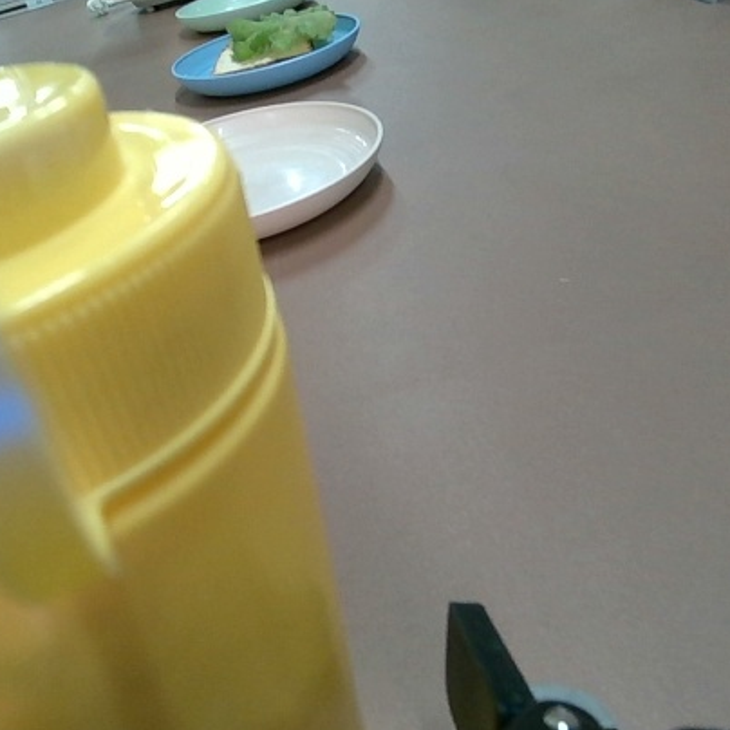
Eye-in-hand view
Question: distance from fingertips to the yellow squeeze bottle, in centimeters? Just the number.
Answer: 8

